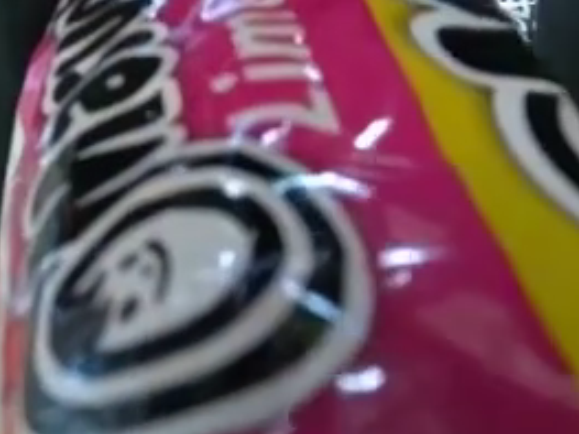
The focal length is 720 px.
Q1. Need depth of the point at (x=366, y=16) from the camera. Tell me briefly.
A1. The point at (x=366, y=16) sits about 6.9 cm away.

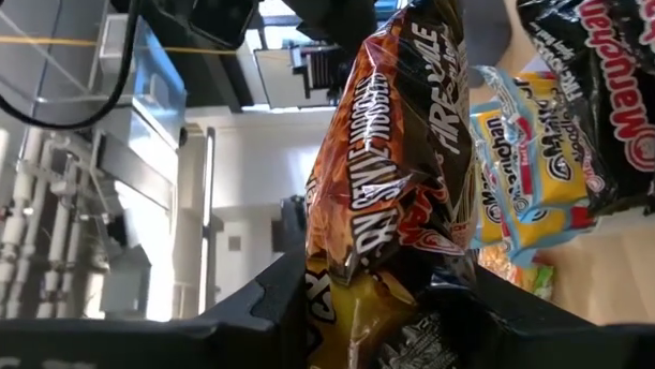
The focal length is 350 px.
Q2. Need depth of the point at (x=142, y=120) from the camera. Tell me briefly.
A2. The point at (x=142, y=120) sits about 363.9 cm away.

